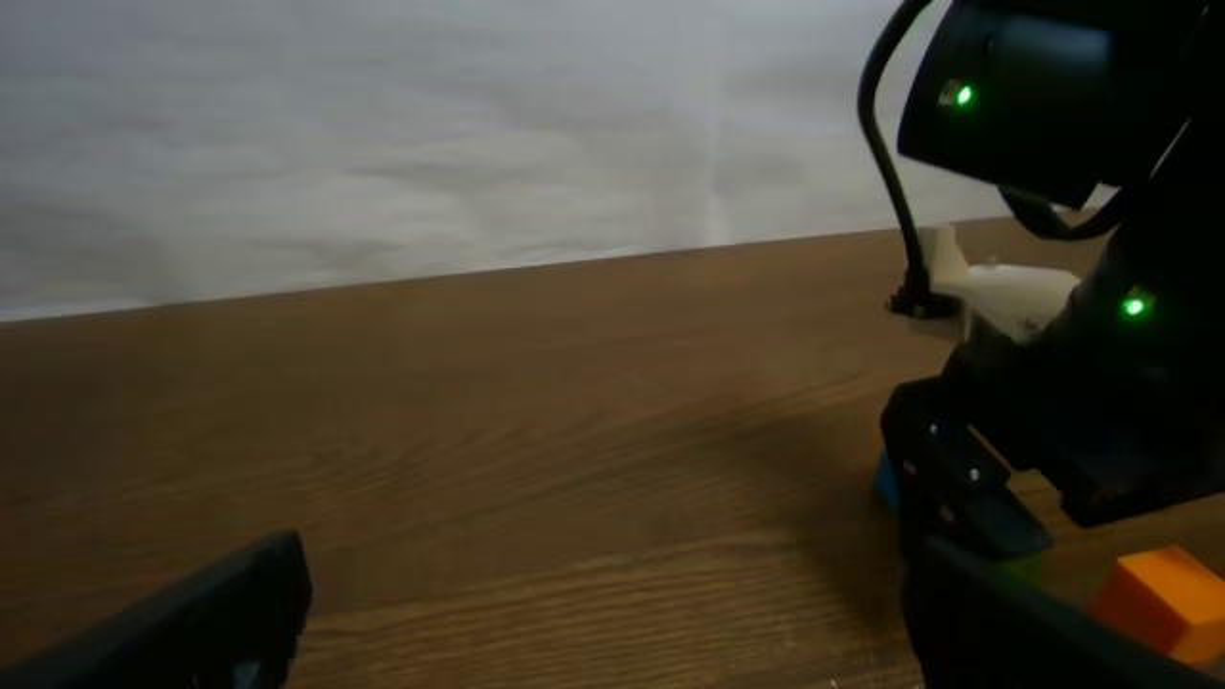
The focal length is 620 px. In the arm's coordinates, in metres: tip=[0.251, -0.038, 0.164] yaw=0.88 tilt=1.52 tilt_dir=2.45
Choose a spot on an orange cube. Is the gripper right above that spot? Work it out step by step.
Orange cube: at (1158, 603)
Going straight down, the gripper lands: below the picture
Gap right in the picture ≈ 0.188 m
Gap up in the picture ≈ 0.089 m
Picture right, in the arm's axes = (cos(yaw), sin(yaw)) = (cos(0.88), sin(0.88)) = (0.637, 0.771)
Picture up, in the arm's axes = (-sin(yaw), cos(yaw)) = (-0.771, 0.637)
Move = gap right × picture right + gap up × picture up = 0.188 × (0.637, 0.771) + 0.089 × (-0.771, 0.637) = (0.051, 0.202) m
Goal = tip + move = (0.251, -0.038) + (0.051, 0.202) = (0.302, 0.164) m
Length of the move = √(0.051² + 0.202²) = 0.208 m
Lined up (within 0.02 m)? 0.208 ≥ 0.02, so no
